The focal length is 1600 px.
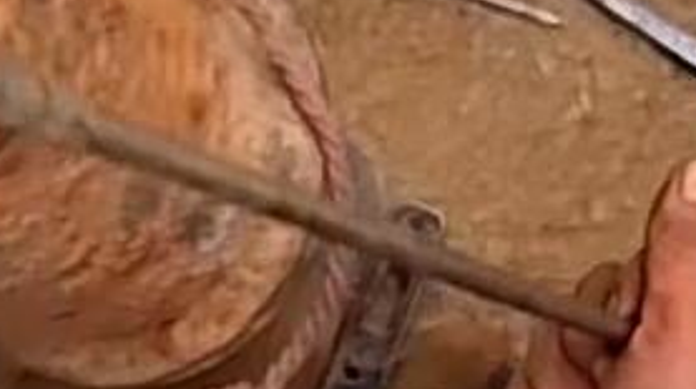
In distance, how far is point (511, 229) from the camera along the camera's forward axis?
0.604 meters

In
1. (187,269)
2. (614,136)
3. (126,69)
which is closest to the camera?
(126,69)

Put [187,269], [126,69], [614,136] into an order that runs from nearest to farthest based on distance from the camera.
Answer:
[126,69], [187,269], [614,136]

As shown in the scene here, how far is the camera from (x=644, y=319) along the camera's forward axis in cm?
46.5

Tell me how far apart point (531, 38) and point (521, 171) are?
0.051 m

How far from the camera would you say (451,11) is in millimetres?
600

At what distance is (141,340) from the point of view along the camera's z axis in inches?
21.20

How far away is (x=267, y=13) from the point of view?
0.528 m

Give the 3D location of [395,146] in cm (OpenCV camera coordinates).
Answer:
(1.8, -1.8, 61.1)

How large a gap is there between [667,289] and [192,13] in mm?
169

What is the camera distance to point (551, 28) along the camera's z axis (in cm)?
59.4

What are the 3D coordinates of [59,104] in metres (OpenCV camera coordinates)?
(-0.051, -0.016, 0.289)

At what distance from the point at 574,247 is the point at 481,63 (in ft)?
0.255

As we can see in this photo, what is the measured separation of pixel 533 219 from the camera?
603 mm

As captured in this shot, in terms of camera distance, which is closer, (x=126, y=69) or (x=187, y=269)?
(x=126, y=69)

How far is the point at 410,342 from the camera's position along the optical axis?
2.013ft

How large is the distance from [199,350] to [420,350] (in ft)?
0.364

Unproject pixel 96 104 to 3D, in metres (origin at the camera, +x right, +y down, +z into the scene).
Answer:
(-0.068, -0.025, 0.446)

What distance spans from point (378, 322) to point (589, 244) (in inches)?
3.35

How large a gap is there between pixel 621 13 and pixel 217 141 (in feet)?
0.574

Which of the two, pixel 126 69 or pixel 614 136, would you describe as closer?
pixel 126 69

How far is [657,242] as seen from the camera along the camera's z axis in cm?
48.4
